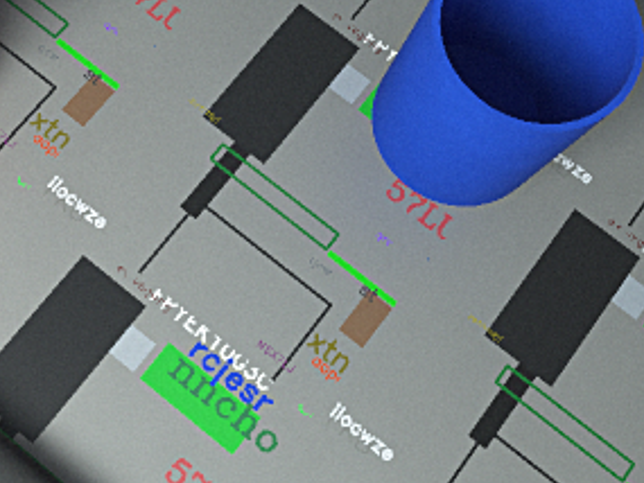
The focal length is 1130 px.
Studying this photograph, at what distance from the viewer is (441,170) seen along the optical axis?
48.4cm

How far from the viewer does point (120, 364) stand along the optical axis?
0.481m

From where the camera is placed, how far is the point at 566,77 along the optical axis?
501 mm

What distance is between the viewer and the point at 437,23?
0.423 meters
